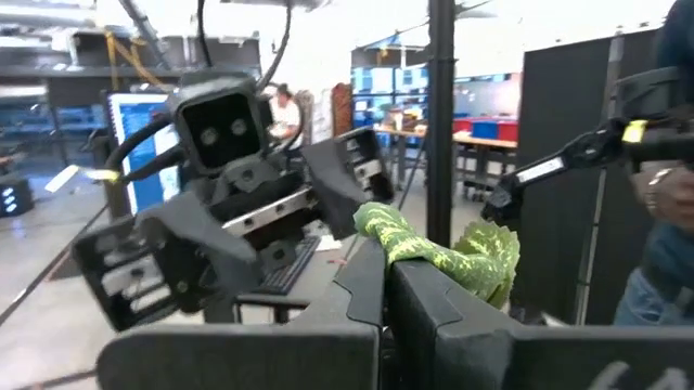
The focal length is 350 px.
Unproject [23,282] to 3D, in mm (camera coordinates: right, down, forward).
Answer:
(-2948, 756, 3136)

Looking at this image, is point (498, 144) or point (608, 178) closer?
point (608, 178)

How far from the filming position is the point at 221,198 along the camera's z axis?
20.9cm

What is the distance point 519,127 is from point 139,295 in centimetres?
245.0

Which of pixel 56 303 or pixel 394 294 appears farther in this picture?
pixel 56 303

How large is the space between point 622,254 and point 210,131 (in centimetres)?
227.9

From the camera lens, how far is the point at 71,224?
4560 mm

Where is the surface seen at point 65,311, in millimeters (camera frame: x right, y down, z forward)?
(-2215, 881, 2704)

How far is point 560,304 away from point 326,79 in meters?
4.351

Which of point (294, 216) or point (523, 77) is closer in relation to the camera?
point (294, 216)

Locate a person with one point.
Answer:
(284, 112)

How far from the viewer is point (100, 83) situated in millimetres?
4763

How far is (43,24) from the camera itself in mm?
4172

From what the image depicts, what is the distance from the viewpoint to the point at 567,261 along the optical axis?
214.2 cm

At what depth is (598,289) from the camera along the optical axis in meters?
2.017

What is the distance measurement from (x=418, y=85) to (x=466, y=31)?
3.367 ft

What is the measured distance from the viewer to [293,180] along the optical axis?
22.5 centimetres

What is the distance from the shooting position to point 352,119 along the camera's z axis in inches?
211.24
